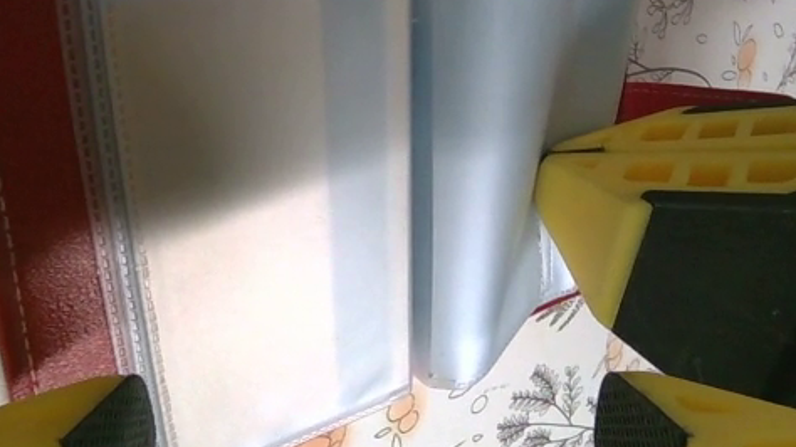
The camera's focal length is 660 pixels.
Prompt: Given the gripper's current pointing direction, how far ahead of the fingertips is the card holder at column 12, row 180 (cm)?
Response: 1.4 centimetres

Prompt: What's the tool-frame vertical offset between the gripper's line and the card holder at column 12, row 180 (cm)?
Response: up by 2.8 centimetres

Prompt: In order to align with the card holder at column 12, row 180, should the arm translate left or right?
Response: left

